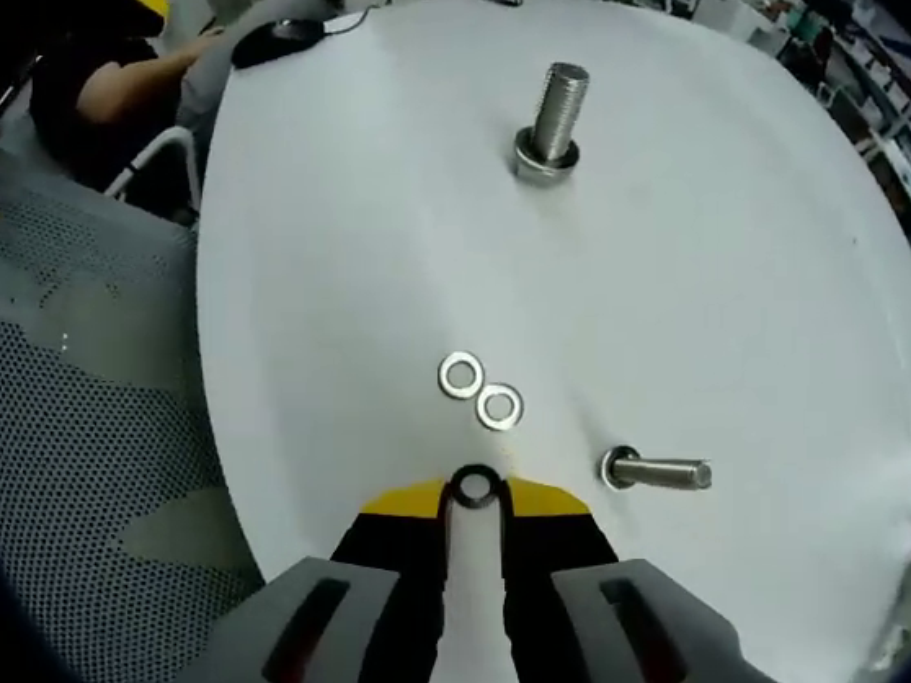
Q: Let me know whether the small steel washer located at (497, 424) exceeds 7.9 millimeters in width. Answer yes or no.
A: yes
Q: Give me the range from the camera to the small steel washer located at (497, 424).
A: 5.3 inches
